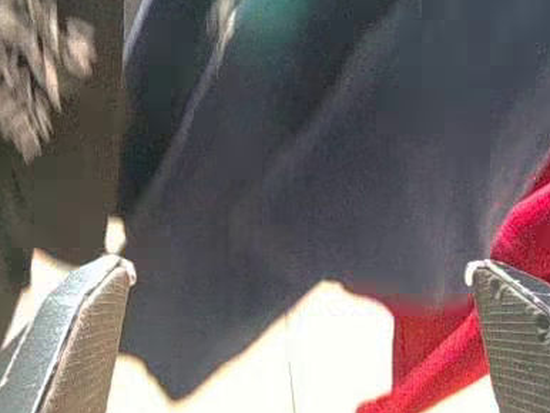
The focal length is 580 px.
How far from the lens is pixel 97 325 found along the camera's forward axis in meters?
0.090

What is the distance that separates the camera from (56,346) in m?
0.078

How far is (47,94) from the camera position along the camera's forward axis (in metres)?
0.275

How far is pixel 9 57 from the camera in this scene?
0.259 m

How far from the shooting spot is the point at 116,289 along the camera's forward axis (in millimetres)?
100

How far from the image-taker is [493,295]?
0.105 meters

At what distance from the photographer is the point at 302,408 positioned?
81.9 centimetres

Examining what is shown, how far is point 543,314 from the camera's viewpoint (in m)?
0.087
